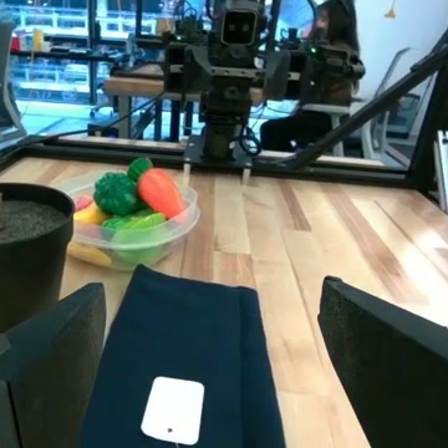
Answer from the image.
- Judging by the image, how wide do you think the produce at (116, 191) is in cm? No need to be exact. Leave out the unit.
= 5
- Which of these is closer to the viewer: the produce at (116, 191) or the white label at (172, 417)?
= white label
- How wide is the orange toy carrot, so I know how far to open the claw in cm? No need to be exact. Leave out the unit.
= 4
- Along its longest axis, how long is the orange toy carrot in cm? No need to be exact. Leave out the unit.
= 6
